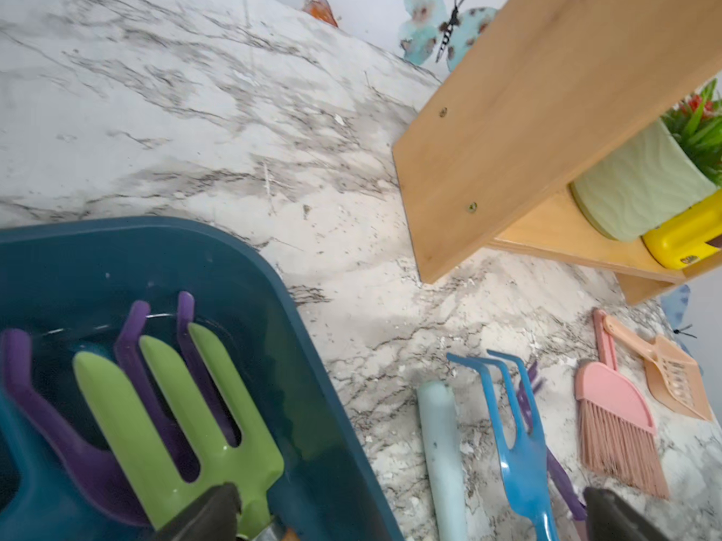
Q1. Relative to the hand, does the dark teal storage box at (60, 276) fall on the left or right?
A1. left

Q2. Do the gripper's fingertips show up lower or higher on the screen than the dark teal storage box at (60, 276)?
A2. lower

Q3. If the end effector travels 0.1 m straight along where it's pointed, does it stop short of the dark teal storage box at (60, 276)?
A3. no

